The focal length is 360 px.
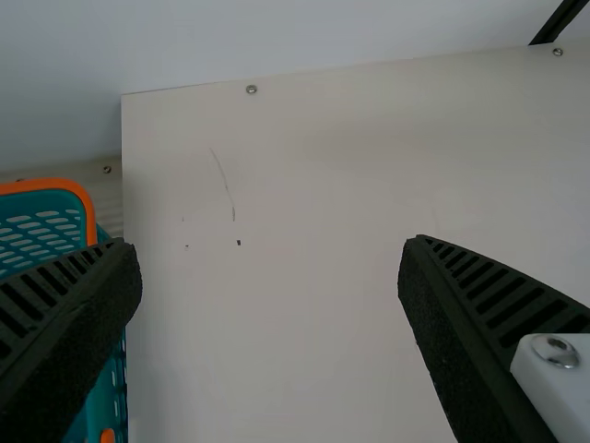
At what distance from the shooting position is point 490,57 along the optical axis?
51.1 centimetres

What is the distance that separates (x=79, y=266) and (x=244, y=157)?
36.1 centimetres

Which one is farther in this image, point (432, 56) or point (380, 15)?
point (432, 56)

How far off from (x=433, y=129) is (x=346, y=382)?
32.6cm

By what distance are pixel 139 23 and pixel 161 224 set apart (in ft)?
0.72

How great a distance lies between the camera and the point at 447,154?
454 millimetres

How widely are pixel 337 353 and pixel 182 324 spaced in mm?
164

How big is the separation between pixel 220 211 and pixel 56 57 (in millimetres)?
253

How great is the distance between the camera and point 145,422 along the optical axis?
34.4cm

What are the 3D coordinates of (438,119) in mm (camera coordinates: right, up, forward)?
(189, 127, 472)

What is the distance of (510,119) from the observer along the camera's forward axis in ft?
1.56

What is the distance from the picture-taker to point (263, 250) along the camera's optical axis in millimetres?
406

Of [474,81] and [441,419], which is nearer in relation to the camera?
[441,419]

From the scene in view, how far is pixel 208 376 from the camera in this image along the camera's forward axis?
0.36 metres

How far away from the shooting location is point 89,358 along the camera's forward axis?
0.275ft

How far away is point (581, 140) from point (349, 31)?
0.33 meters

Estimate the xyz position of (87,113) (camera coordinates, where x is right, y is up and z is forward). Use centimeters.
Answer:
(-28.7, 14.2, 49.1)

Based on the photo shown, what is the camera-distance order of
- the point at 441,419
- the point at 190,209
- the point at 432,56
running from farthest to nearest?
the point at 432,56
the point at 190,209
the point at 441,419

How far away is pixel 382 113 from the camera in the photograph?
1.554ft

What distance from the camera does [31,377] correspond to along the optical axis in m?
0.07

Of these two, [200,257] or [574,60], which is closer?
[200,257]

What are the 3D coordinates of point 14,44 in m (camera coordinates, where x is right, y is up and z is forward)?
(-0.299, 0.182, 0.380)

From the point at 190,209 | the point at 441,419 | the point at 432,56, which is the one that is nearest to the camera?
the point at 441,419
